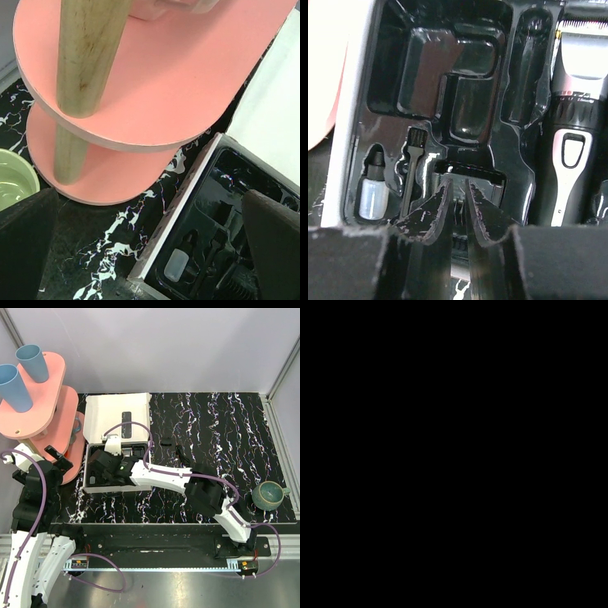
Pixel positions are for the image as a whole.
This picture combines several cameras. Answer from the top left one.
In the direction the gripper is pointing, how far off is the pink two-tier stand seen at [161, 63]? 0.135 m
What's the left-right separation from the fingertips to the pink two-tier stand seen at [161, 63]? Right by 0.007 m
